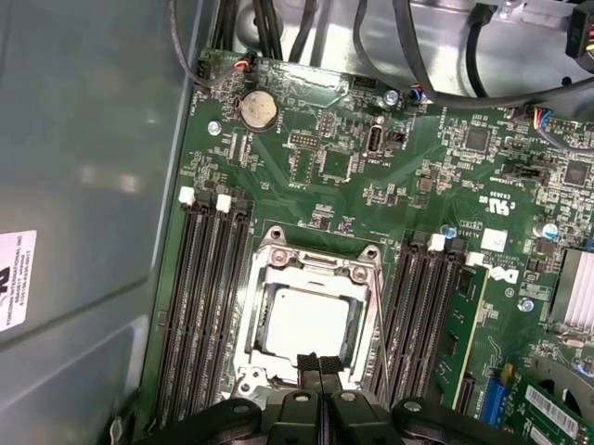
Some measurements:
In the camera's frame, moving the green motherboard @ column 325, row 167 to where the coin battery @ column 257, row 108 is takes 4 centimetres left, 3 centimetres up and 1 centimetre back.
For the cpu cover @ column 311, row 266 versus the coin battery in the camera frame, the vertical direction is down.
